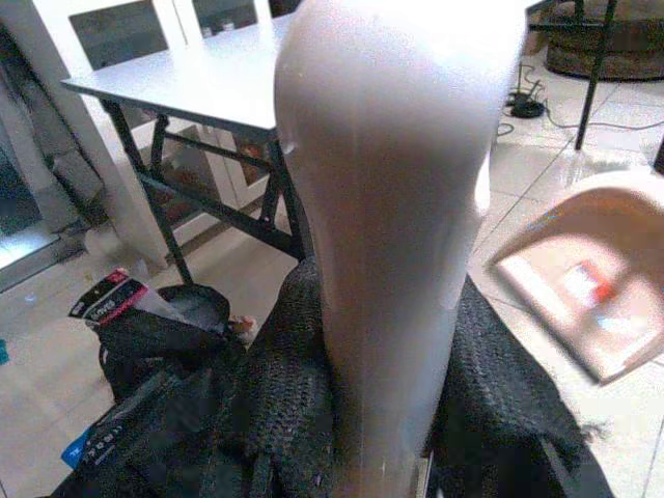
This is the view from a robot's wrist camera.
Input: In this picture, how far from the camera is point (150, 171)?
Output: It's 926 millimeters away.
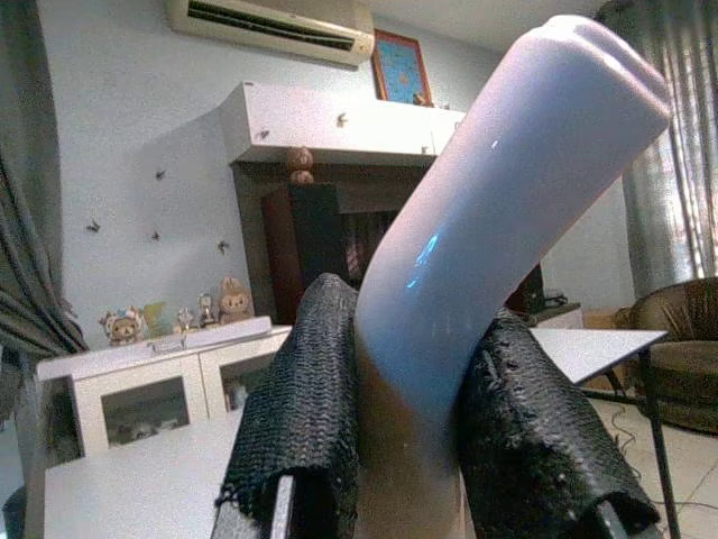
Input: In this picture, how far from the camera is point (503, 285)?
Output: It's 70 millimeters away.
